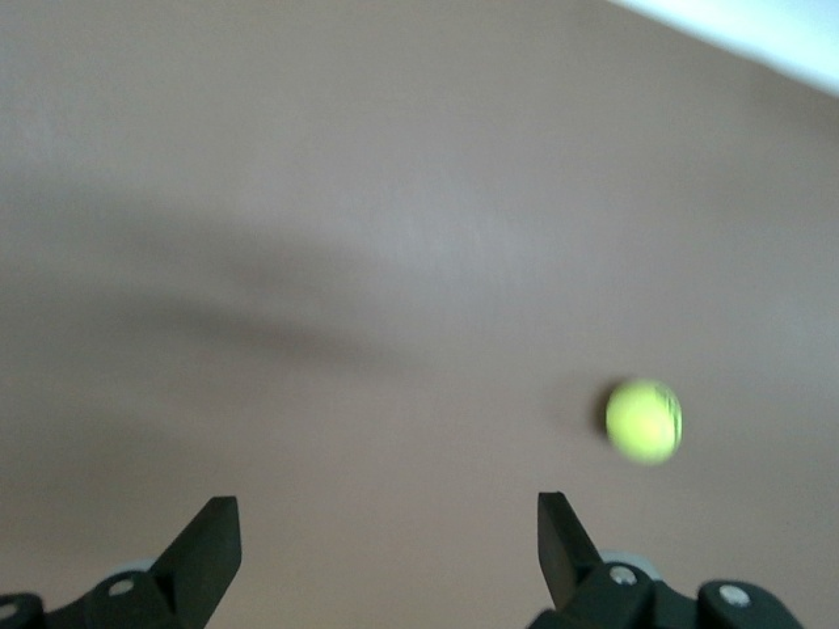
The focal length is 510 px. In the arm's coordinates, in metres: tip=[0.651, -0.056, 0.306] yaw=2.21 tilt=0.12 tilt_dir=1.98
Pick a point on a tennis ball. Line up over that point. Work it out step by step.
Tennis ball: pixel (643, 409)
Spot straight below the gripper: (369, 336)
Offset right in the picture ≈ 0.238 m
Offset up in the picture ≈ -0.065 m
Picture right, in the arm's axes = (cos(yaw), sin(yaw)) = (cos(2.21), sin(2.21)) = (-0.597, 0.803)
Picture up, in the arm's axes = (-sin(yaw), cos(yaw)) = (-0.803, -0.597)
Move = offset right × picture right + offset up × picture up = 0.238 × (-0.597, 0.803) + (-0.065) × (-0.803, -0.597) = (-0.090, 0.230) m
New position = tip + move = (0.651, -0.056) + (-0.090, 0.230) = (0.561, 0.174) m
Distance to move = √((-0.090)² + 0.230²) = 0.247 m
Lined up before the move (within 0.02 m)? 0.247 ≥ 0.02, so no
